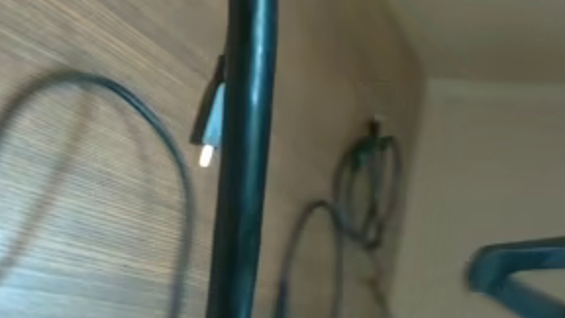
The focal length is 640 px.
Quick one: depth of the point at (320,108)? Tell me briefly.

The z-distance from the camera to the point at (320,108) is 67.7cm.

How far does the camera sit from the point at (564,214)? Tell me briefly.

The point at (564,214) appears at a camera distance of 92.2cm.

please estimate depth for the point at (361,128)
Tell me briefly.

The distance between the lens and the point at (361,128) is 79.7cm.

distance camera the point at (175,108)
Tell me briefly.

Seen from the camera, the point at (175,108) lies at a depth of 44.4cm.

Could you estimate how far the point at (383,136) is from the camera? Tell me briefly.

The range from the camera to the point at (383,136) is 87.2cm.

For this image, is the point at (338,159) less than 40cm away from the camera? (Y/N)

N.

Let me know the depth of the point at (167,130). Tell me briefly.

In camera coordinates, the point at (167,130) has a depth of 43.9cm.

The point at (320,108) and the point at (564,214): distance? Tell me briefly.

Between the point at (320,108) and the point at (564,214), the distance is 44.7cm.

